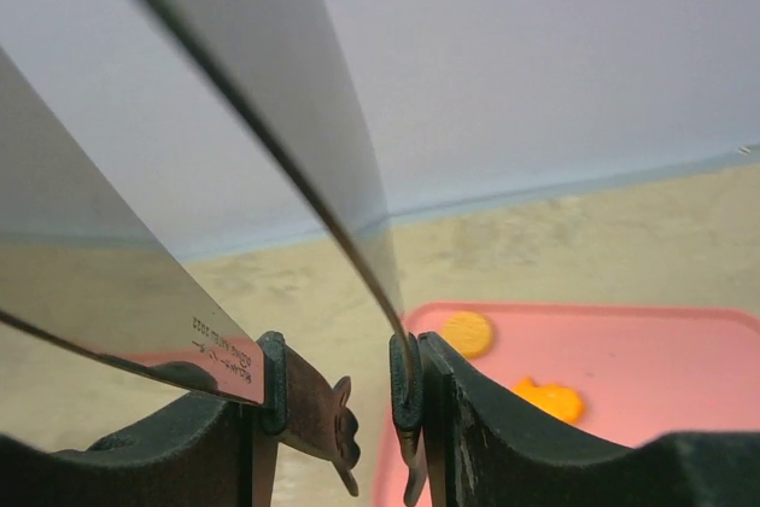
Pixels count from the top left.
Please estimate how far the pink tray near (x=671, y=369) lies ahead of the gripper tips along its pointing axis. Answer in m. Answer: 0.128 m
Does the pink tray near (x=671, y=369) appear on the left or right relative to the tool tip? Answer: Right
